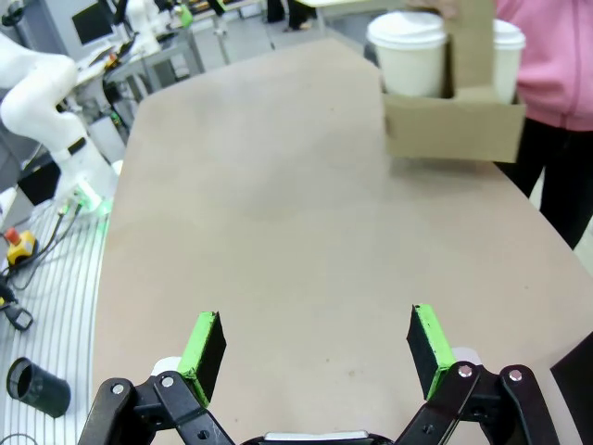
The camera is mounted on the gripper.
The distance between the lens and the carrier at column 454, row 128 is 360 mm.
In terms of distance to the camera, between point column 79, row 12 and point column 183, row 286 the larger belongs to point column 79, row 12.
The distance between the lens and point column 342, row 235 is 402 mm.
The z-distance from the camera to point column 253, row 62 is 871 mm.
